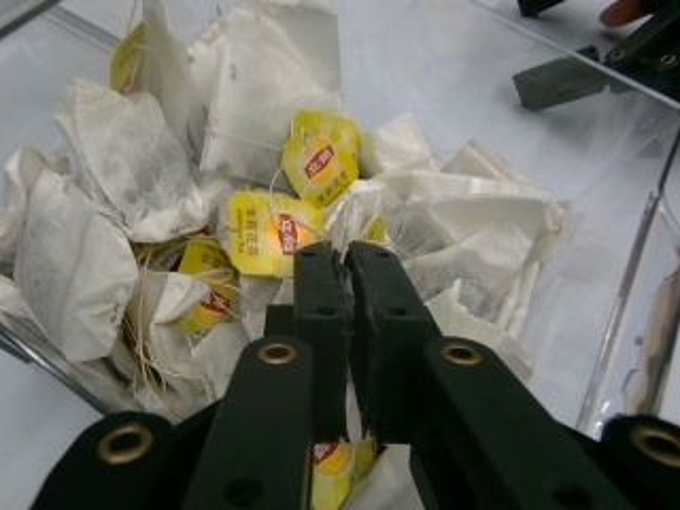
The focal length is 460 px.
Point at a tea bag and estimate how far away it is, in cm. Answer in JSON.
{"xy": [75, 268], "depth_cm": 12.5}
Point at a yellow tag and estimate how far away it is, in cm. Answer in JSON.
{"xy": [319, 164], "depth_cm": 16.4}
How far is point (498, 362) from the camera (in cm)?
6.9
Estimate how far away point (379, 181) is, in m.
0.159
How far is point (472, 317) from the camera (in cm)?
11.8
